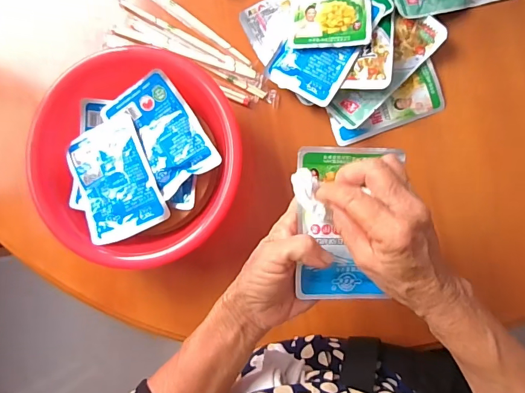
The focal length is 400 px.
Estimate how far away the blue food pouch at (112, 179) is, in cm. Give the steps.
Opposite edges: (90, 129), (134, 236)
True size ≈ 12.8 cm
Size in the image = √((134 − 90)² + (236 − 129)²) = 116 px
Depth = focal length × true size ÷ size in the image = 400 × 12.8 ÷ 116 = 44.1 cm
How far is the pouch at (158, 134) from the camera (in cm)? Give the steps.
Opposite edges: (135, 83), (204, 173)
True size ≈ 12.6 cm
Size in the image = √((204 − 135)² + (173 − 83)²) = 113 px
Depth = focal length × true size ÷ size in the image = 400 × 12.6 ÷ 113 = 44.6 cm
